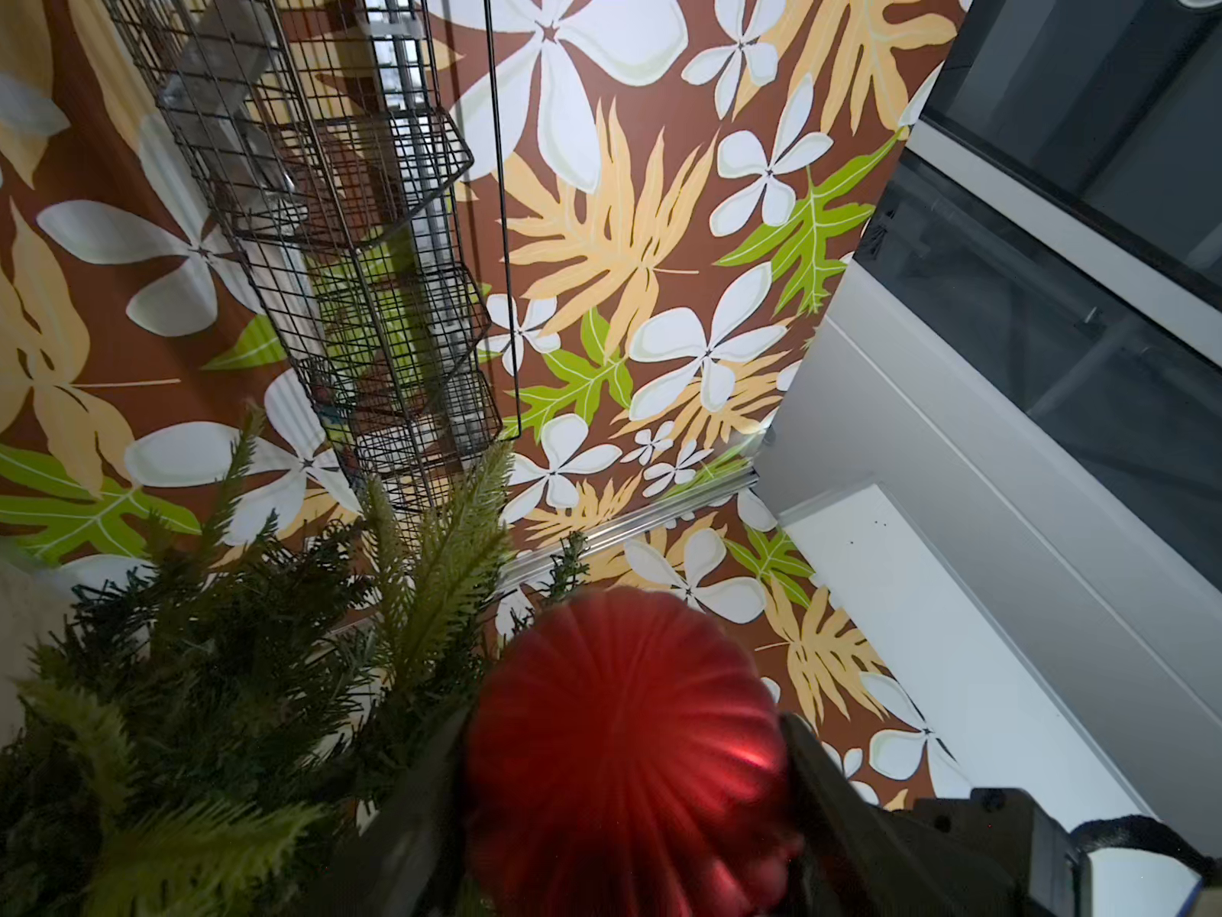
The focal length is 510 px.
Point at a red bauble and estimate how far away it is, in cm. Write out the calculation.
Location: (628, 759)
Endpoints: (466, 752), (786, 752)
Size in pixels = 786 - 466 = 320 px
True size: about 4.7 cm
Distance from the camera = focal length * true size / size in pixels = 510 * 4.7 / 320 = 7.5 cm
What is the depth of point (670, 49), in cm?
40.7
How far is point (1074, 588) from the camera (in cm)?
164.8
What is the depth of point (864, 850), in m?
0.061
